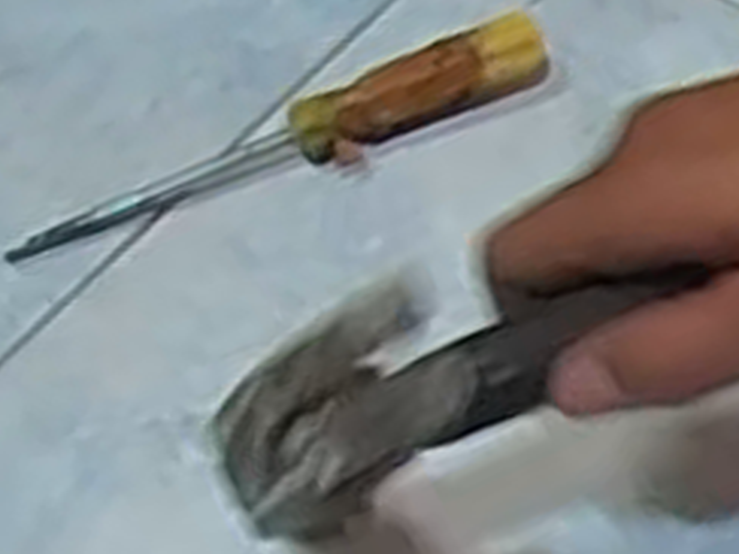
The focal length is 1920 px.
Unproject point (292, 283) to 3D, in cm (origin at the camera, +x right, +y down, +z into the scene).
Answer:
(-2.3, 0.2, 58.5)

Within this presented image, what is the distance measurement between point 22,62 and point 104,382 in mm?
141

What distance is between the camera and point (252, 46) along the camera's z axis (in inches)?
25.27

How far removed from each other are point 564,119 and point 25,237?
173mm

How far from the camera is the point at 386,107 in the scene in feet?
1.983

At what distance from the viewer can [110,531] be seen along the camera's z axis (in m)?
0.542

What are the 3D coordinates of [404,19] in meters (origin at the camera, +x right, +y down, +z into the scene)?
(0.012, -0.086, 0.637)

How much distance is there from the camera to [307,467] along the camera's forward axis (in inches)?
16.10

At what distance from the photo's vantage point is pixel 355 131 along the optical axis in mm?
606

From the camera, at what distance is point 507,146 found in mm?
607

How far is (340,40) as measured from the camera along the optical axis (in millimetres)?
639

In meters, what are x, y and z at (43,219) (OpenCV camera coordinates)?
(-0.101, -0.018, 0.603)

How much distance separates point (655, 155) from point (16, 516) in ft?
0.718

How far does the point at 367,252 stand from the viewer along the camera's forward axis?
0.589 meters

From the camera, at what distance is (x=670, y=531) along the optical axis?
51.8 cm
